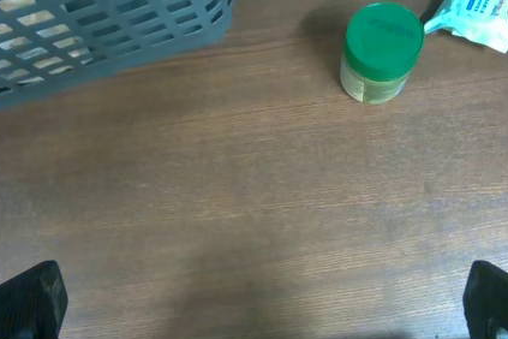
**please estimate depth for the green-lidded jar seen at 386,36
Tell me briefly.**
Along the camera's viewing axis, the green-lidded jar seen at 386,36 is 33.6 centimetres out.

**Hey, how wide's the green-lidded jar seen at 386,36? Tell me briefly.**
The breadth of the green-lidded jar seen at 386,36 is about 6.1 centimetres.

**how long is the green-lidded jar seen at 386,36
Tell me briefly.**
Measured along its longest side, the green-lidded jar seen at 386,36 is about 9.6 centimetres.

